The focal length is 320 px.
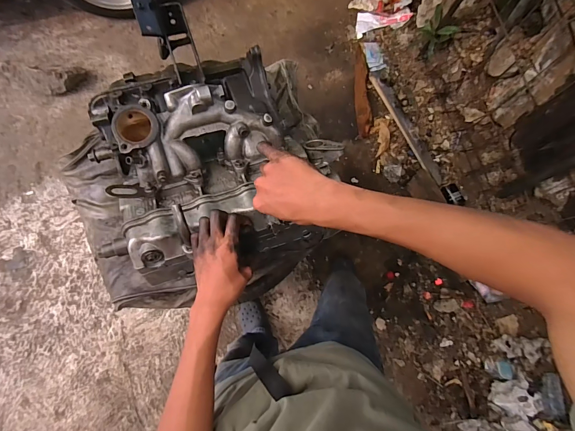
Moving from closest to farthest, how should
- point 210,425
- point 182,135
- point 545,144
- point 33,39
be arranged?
point 210,425, point 182,135, point 545,144, point 33,39

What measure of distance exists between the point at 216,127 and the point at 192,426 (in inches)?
16.26

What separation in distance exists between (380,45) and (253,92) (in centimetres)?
103.4

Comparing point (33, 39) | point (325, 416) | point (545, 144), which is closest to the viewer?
point (325, 416)

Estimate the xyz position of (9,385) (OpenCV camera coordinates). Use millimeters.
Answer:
(-1014, 617, 1160)

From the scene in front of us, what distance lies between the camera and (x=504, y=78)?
1114 millimetres

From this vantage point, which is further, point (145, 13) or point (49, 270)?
point (49, 270)

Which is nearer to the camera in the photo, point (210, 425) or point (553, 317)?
point (553, 317)

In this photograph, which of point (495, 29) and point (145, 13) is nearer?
point (145, 13)

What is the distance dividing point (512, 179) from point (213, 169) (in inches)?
44.04

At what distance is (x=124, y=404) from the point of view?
1.185 meters

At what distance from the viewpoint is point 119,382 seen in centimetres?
119.7

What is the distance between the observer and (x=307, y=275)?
131.5 centimetres

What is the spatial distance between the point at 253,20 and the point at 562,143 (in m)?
1.273

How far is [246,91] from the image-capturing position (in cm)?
66.6

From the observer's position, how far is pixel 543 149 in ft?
3.381

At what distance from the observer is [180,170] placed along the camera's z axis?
0.509 metres

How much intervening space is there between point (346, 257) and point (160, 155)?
963 millimetres

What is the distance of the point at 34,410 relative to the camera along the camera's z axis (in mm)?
1150

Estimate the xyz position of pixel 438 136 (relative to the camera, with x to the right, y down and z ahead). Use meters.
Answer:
(0.624, -0.328, 1.359)

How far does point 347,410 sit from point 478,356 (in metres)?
1.122

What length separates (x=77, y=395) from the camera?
3.859 feet

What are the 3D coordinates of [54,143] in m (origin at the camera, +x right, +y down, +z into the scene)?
(-0.935, -0.291, 1.283)
